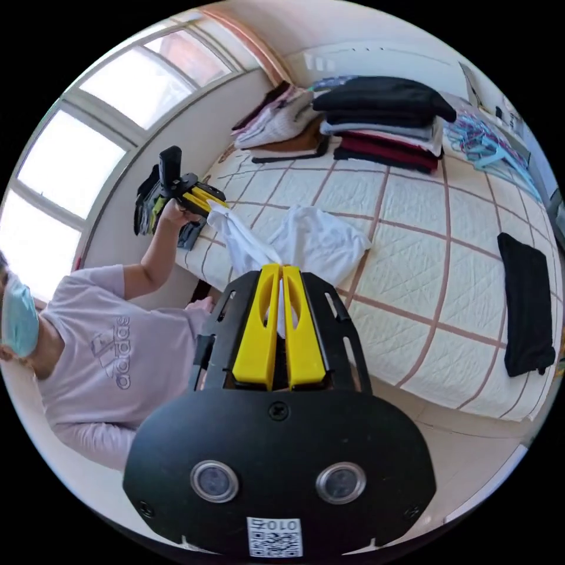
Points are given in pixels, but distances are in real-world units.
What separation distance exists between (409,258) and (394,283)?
3.00 inches

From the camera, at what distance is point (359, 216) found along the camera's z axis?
0.396 m

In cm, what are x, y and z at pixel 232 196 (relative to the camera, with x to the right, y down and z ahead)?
(-25.3, -46.4, 74.0)

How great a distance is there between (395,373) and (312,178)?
0.656 m

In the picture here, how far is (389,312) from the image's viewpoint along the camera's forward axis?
1.023 ft

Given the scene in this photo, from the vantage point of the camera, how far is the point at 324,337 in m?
0.074

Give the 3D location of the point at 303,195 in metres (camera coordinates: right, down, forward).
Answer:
(0.075, -0.319, 0.514)

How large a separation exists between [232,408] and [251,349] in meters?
0.027

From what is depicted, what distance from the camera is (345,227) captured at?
1.299 feet

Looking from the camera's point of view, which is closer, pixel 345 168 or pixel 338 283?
pixel 338 283

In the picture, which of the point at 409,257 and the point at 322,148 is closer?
the point at 409,257

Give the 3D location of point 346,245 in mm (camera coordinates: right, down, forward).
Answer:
(160, -107, 382)

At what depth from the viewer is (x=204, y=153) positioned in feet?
3.214

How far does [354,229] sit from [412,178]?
288 millimetres

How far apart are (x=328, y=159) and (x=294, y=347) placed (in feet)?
2.366

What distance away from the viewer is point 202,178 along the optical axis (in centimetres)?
107.5

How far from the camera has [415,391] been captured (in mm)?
278

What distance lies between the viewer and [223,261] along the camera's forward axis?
614mm

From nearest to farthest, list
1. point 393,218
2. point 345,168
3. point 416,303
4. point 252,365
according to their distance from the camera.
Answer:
point 252,365
point 416,303
point 393,218
point 345,168

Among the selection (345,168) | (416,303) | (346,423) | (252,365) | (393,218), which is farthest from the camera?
(345,168)

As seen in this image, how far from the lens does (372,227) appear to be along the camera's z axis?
1.225ft

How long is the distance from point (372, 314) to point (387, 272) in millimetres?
103

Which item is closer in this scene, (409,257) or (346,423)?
(346,423)
